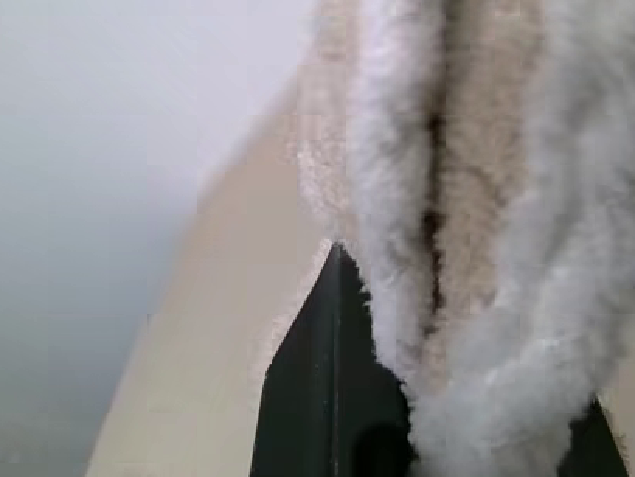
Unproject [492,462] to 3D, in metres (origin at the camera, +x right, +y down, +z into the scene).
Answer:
(0.016, 0.020, 0.057)

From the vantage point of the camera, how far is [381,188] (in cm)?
5.8

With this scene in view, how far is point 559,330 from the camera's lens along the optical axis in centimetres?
5.6

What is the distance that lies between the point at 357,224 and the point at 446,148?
11mm

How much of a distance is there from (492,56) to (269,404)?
1.72 inches

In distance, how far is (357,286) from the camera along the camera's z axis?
2.55 inches

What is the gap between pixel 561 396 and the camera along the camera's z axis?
5.7 centimetres

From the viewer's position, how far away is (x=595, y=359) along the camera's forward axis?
5.7cm

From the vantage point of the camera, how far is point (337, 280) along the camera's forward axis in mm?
66

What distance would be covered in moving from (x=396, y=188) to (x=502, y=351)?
0.018m

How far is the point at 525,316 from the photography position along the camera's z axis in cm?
5.6

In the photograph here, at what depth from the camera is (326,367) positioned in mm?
62

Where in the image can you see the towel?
(533,173)

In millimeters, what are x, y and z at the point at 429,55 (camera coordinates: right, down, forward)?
(10, -17, 55)

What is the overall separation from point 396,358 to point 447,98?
0.025m
